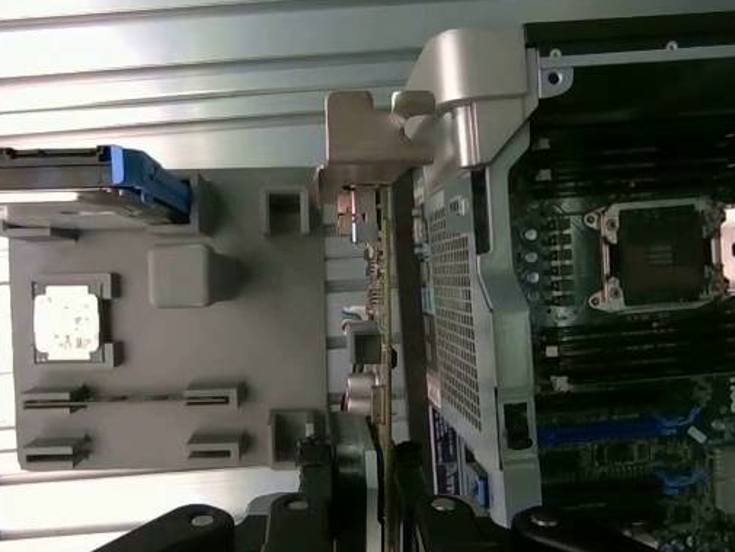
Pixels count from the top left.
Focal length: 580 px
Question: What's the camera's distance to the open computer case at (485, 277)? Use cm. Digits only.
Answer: 25.6

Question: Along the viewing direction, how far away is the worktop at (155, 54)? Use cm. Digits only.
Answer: 39.7

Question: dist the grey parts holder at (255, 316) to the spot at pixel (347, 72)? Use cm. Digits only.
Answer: 18.4

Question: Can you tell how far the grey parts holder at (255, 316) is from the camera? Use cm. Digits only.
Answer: 39.7

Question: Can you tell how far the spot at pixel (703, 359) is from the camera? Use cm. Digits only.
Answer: 40.5

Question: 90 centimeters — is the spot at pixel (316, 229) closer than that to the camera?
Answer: yes

